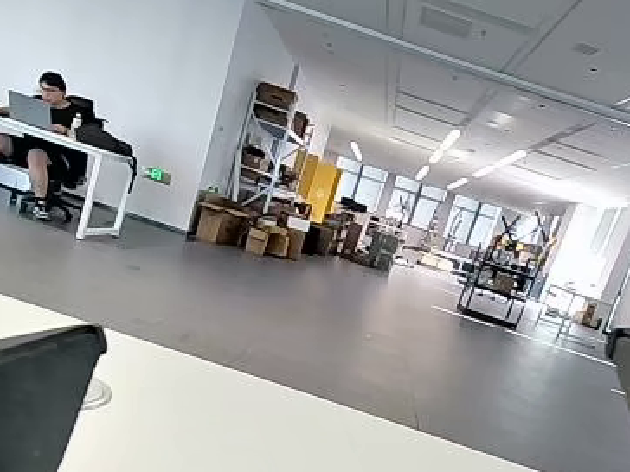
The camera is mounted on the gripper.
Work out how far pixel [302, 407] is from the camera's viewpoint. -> Maybe 45.4 cm.
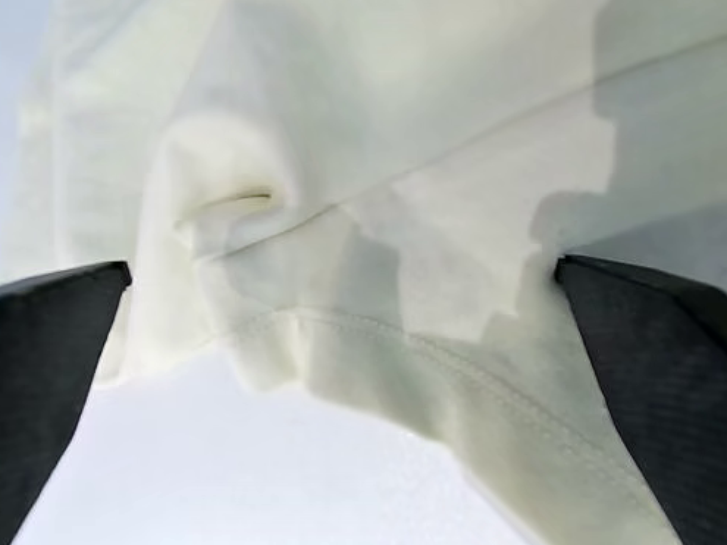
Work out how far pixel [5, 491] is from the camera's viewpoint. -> Maybe 6.4 cm.
